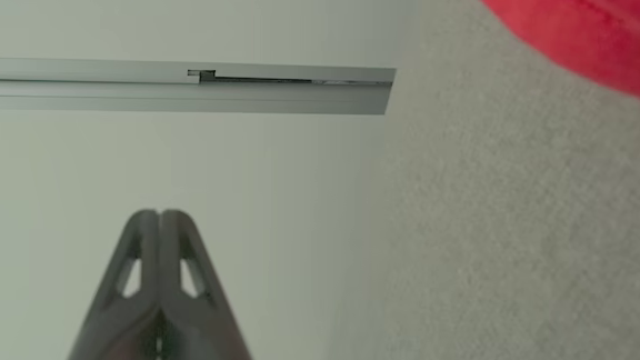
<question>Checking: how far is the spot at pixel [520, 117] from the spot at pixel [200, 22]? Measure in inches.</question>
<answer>18.8 in</answer>
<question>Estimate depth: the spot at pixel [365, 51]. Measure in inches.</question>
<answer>28.0 in</answer>
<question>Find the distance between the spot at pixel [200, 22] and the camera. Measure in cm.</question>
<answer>64.5 cm</answer>
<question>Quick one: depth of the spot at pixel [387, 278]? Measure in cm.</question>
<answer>38.9 cm</answer>
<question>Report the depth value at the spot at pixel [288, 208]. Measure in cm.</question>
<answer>81.2 cm</answer>
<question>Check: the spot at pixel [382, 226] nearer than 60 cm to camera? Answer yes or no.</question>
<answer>yes</answer>
